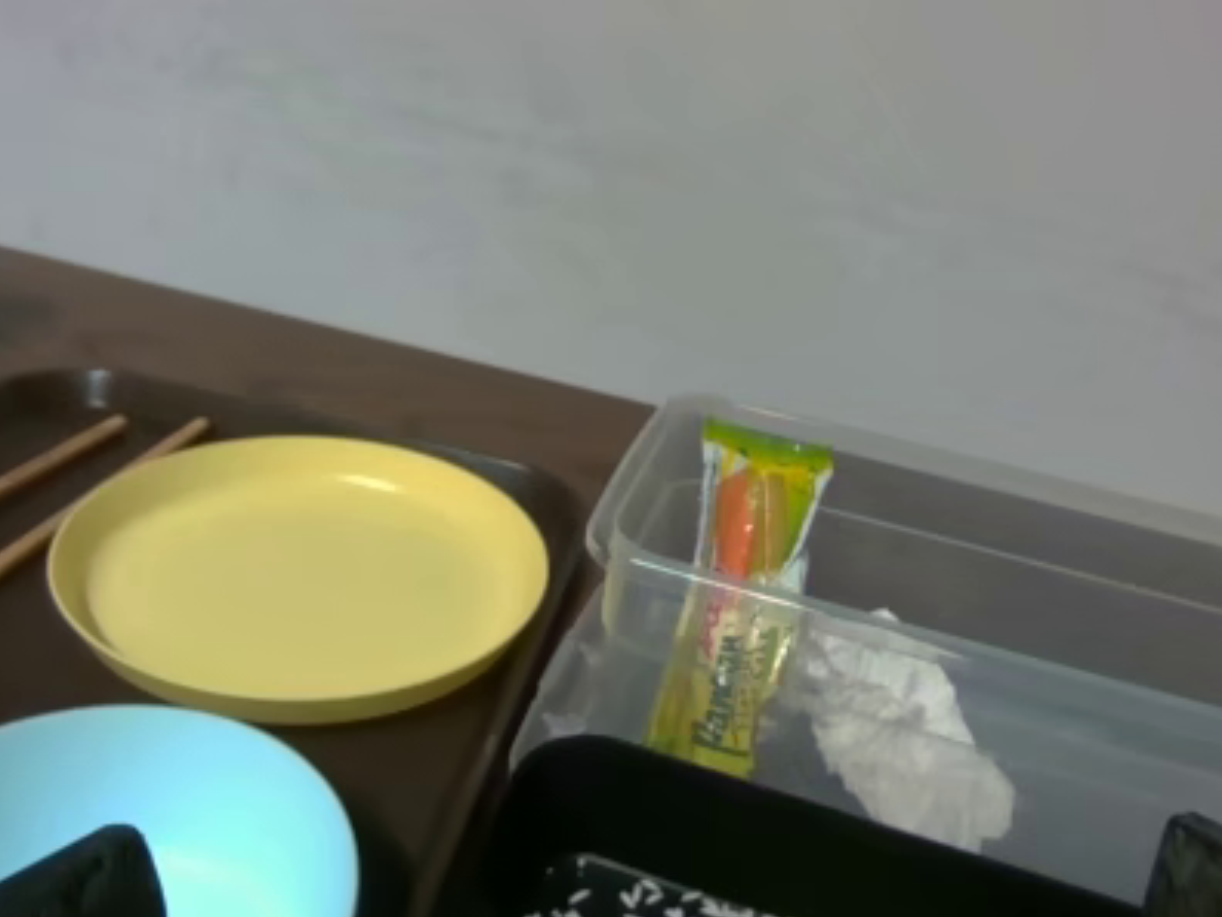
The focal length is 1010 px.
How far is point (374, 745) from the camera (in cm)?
33.2
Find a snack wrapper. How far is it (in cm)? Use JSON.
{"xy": [769, 473], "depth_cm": 35.6}
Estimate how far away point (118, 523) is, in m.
0.403
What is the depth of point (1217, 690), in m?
0.383
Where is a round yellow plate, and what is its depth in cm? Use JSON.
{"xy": [303, 575], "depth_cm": 40.4}
